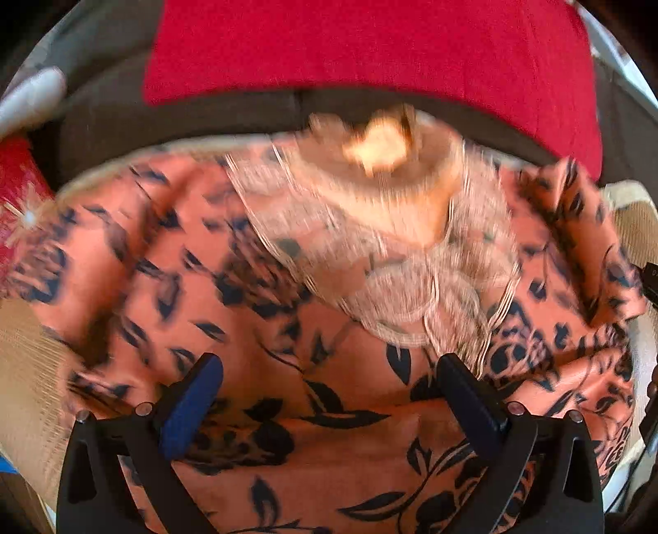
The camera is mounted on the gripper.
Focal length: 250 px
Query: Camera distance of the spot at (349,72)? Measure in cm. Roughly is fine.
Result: About 24 cm
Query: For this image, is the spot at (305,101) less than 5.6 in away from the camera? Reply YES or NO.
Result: NO
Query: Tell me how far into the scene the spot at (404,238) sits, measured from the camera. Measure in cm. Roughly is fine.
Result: About 15 cm
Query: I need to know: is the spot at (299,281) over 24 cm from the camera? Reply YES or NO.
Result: NO
